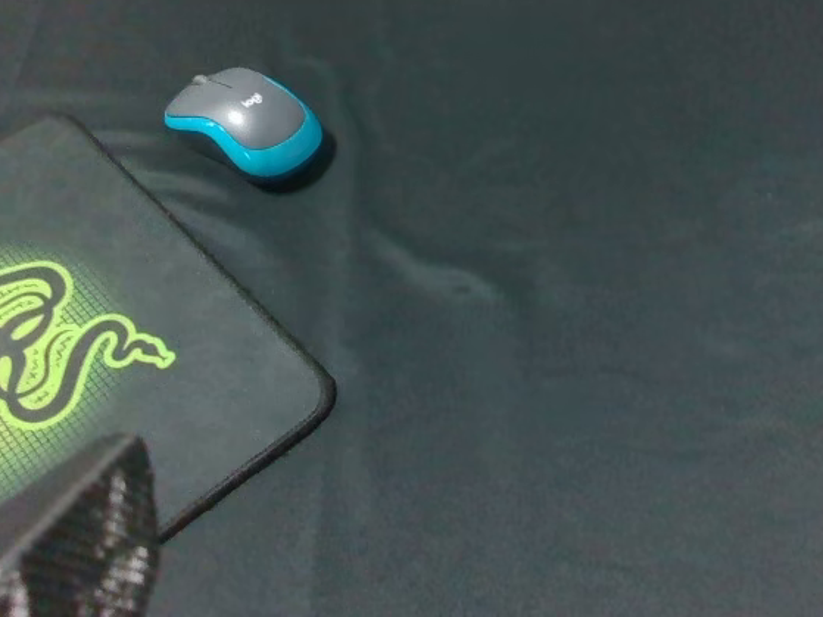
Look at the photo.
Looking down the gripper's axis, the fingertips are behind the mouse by 14.2 inches.
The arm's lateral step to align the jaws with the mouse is 4.5 inches left.
